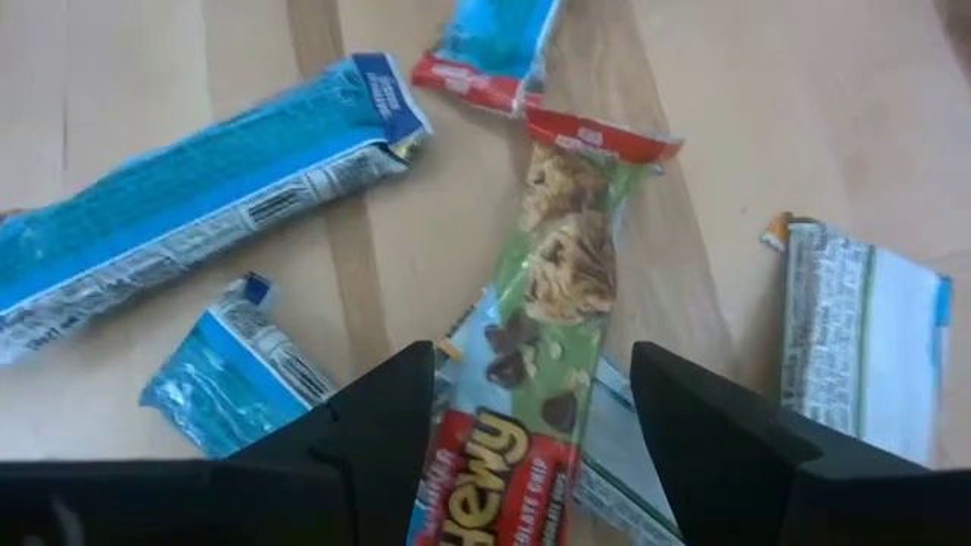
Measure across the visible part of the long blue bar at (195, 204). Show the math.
True size ≈ 2.9 cm
Opposite edges: (168, 148), (219, 252)
Apparent size = √((219 − 168)² + (252 − 148)²) = 116 px
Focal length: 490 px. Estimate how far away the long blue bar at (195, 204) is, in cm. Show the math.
Distance = focal length × true size ÷ apparent size = 490 × 2.9 ÷ 116 = 12.2 cm
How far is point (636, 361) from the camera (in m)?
0.103
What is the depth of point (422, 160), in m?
0.145
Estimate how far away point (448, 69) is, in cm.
14.0
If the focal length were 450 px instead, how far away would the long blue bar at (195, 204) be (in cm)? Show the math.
Distance = focal length × true size ÷ apparent size = 450 × 2.9 ÷ 116 = 11.2 cm
